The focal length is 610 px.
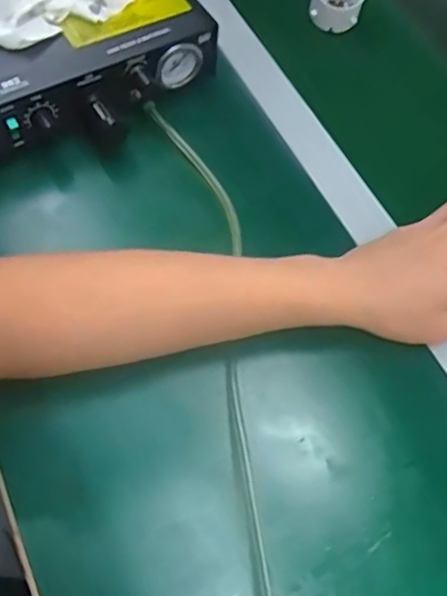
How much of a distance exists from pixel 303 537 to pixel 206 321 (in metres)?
0.147

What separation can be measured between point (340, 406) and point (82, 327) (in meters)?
0.179

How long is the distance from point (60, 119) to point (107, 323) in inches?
7.89

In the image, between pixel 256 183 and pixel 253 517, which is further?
pixel 256 183

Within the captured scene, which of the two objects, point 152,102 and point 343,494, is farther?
point 152,102

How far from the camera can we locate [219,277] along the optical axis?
0.397 metres

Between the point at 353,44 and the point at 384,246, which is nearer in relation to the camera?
the point at 384,246

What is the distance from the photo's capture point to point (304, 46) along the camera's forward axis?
0.999 meters

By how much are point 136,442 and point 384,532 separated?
167mm

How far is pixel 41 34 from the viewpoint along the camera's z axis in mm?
488

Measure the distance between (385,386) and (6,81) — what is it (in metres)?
0.361

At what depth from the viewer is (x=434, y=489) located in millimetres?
394

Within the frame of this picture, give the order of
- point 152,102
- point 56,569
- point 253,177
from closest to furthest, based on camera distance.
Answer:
1. point 56,569
2. point 152,102
3. point 253,177

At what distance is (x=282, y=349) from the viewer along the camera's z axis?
42.2 cm

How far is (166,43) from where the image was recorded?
1.618 feet

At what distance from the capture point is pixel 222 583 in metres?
0.372

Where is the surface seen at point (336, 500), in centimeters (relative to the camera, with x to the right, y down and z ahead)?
(7.3, 12.9, 39.5)

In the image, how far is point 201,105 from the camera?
550mm

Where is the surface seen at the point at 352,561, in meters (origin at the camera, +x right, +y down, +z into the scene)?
(0.079, 0.160, 0.380)

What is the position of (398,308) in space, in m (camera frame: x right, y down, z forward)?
(0.119, 0.006, 0.411)

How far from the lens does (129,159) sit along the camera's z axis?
0.510 meters

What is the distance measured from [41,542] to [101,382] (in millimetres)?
100

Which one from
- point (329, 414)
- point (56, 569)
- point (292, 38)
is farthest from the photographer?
point (292, 38)
